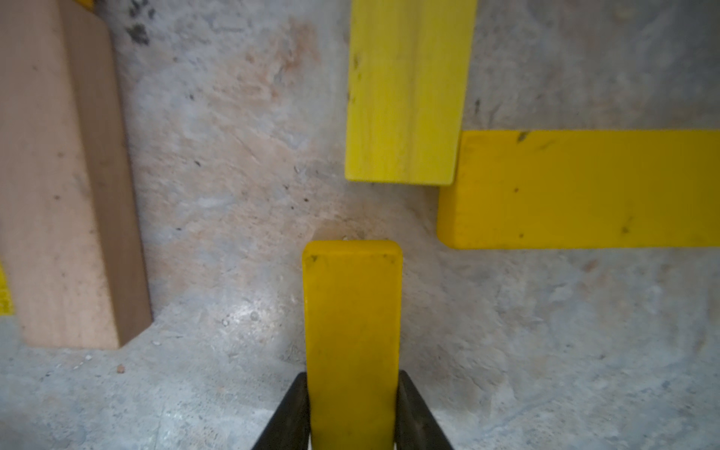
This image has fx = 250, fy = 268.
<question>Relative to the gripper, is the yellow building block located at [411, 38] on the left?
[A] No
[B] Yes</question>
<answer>A</answer>
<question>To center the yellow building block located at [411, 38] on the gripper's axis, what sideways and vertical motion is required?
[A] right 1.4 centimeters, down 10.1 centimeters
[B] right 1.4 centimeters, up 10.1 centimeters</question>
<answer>B</answer>
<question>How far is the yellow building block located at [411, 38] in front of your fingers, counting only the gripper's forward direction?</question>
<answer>1.3 centimeters.</answer>
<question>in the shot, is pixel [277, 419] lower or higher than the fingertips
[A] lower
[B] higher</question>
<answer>A</answer>
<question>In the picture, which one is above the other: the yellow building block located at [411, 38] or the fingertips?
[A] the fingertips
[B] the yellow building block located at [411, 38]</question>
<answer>B</answer>
